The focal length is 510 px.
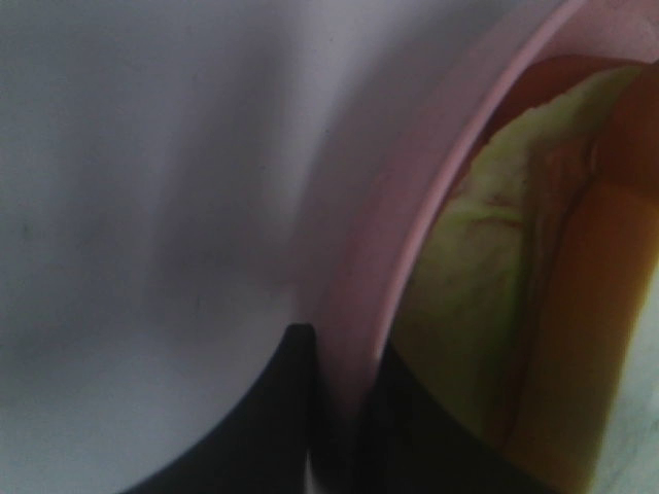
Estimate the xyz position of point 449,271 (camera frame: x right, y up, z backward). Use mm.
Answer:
(27, -10, -116)

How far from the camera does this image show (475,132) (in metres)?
0.087

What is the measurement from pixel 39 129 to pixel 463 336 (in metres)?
0.103

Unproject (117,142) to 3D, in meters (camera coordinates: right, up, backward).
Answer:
(-0.049, 0.020, -0.120)

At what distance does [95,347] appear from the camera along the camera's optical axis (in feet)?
0.411

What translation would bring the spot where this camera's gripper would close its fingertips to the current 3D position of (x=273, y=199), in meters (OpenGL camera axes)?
(-0.016, 0.040, -0.026)

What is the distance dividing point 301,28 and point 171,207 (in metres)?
0.060

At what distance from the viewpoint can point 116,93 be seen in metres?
0.118

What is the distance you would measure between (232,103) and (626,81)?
9.2 cm

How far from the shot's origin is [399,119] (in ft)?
0.554

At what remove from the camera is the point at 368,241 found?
9.5 centimetres

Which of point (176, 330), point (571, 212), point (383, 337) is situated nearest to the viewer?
point (383, 337)

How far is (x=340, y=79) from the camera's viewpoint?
6.00 inches

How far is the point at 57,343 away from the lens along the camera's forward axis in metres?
0.120

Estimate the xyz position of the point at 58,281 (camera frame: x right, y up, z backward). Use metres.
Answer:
(-0.062, -0.012, -0.118)

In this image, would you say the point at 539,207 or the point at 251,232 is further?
the point at 251,232

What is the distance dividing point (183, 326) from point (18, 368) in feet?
0.124

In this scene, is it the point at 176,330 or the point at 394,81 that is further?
the point at 394,81

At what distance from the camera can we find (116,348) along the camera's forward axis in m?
0.128

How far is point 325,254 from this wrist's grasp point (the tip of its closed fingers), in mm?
47

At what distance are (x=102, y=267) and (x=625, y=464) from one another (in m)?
0.127

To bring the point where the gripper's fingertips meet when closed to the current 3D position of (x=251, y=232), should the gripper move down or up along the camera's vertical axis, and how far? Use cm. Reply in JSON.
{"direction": "up", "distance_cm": 3.0}

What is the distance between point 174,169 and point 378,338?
0.071 m

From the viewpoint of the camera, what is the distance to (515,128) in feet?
0.370

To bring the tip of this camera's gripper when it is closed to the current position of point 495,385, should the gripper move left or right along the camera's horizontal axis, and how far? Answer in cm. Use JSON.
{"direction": "right", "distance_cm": 3.8}

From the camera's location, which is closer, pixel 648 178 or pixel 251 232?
pixel 648 178

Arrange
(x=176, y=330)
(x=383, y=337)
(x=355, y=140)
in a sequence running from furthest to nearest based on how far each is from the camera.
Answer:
(x=355, y=140)
(x=176, y=330)
(x=383, y=337)
